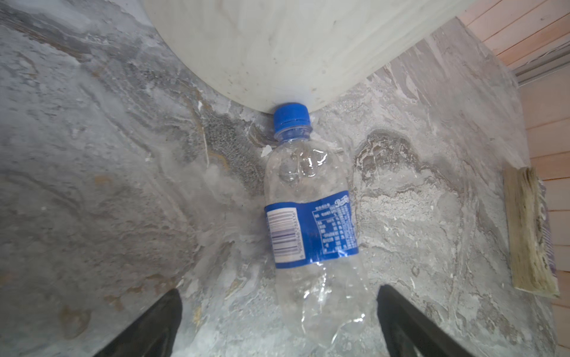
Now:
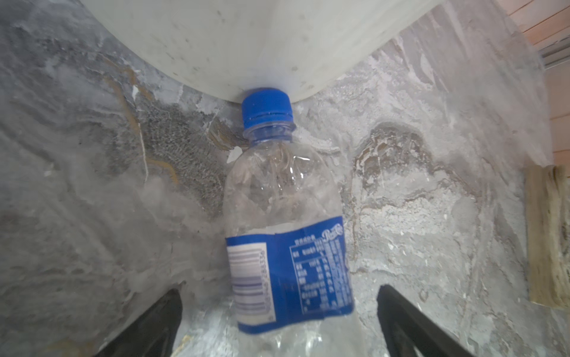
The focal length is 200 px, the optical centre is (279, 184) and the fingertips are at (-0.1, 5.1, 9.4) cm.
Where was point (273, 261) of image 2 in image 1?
[301, 220]
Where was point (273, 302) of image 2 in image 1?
[303, 245]
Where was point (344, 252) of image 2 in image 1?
[351, 216]
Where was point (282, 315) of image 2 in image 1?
[309, 254]
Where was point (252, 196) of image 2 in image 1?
[284, 177]
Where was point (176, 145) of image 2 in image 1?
[227, 143]
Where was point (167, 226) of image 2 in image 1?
[222, 200]
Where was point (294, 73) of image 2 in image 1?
[313, 92]
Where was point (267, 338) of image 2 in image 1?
[300, 271]
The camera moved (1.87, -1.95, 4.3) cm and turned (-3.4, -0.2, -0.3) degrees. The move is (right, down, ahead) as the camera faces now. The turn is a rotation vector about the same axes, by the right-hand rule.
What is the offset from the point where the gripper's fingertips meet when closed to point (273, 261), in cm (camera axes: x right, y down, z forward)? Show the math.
In image 1: (301, 220)
Lens distortion: small
Without the rotation = (301, 220) rotated by (3.4, 0.2, 0.3) degrees = (301, 208)
Disparity in y = 208 - 261 = -53 px
Pixels from centre = 208 - 184 = 24 px
Depth = (focal length * move down - pixels from centre * move ahead) / disparity = (200 * (-1.95) - 24 * 4.3) / (-53) = (-390 - 103.2) / (-53) = -493.2 / (-53) = 9.3 cm
Right of the camera ≈ -0.3 cm
Down from the camera ≈ 3.4 cm
Offset = (right, down, depth) - fingertips = (-0.3, 3.4, 9.3) - (-0.1, 5.1, 9.4) = (-0.2, -1.7, -0.1) cm
Would the fingertips close on that exact spot? maybe
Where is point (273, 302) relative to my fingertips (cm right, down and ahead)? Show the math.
In image 1: (303, 245)
Lens distortion: small
Without the rotation = (303, 245) rotated by (3.4, 0.2, 0.3) degrees = (303, 232)
Disparity in y = 232 - 302 = -70 px
Pixels from centre = 232 - 184 = 48 px
Depth = (focal length * move down - pixels from centre * move ahead) / disparity = (200 * (-1.95) - 48 * 4.3) / (-70) = (-390 - 206.4) / (-70) = -596.4 / (-70) = 8.5 cm
Right of the camera ≈ -0.2 cm
Down from the camera ≈ 4.7 cm
Offset = (right, down, depth) - fingertips = (-0.2, 4.7, 8.5) - (-0.1, 5.1, 9.4) = (-0.1, -0.4, -0.9) cm
Would the fingertips close on that exact spot? yes
